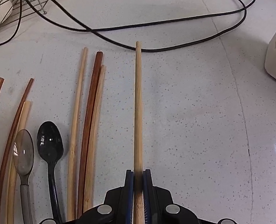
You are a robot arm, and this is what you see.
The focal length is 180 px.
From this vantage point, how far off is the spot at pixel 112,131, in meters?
0.173
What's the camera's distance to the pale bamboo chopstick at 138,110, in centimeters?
14.2
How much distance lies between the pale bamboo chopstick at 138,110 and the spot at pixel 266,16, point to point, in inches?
13.1
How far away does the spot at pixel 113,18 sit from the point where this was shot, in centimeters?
24.6
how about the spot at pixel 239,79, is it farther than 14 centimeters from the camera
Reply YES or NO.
YES.
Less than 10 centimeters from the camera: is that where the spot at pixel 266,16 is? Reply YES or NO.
NO.
